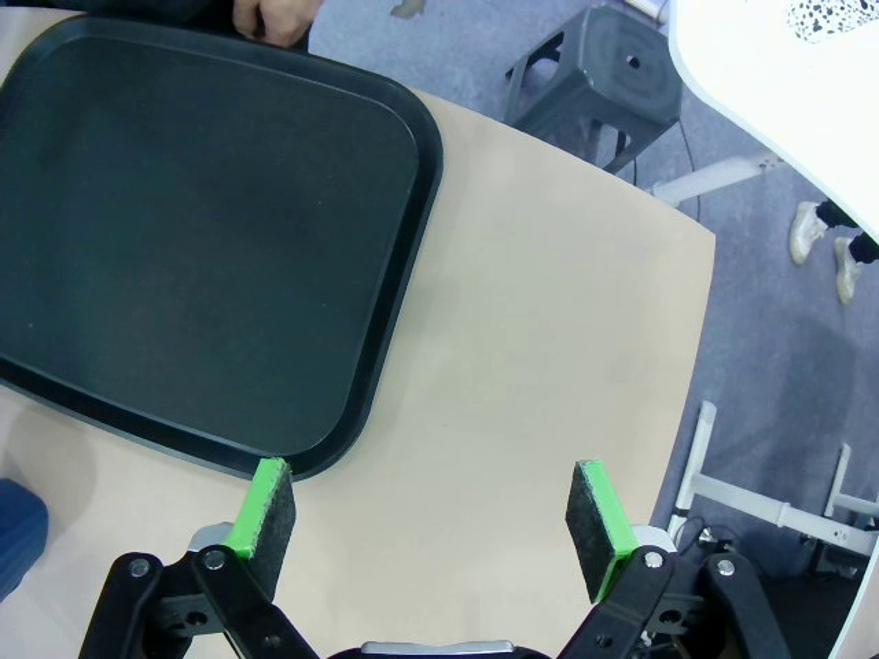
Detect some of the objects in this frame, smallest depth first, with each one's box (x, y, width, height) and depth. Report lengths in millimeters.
1. black tray: [0, 18, 442, 460]; 282 mm
2. white table: [0, 95, 713, 563]; 341 mm
3. white table: [655, 0, 224, 239]; 427 mm
4. gray plastic stool: [504, 5, 179, 168]; 886 mm
5. white shoe: [790, 202, 38, 63]; 1450 mm
6. white shoe: [834, 238, 29, 67]; 1527 mm

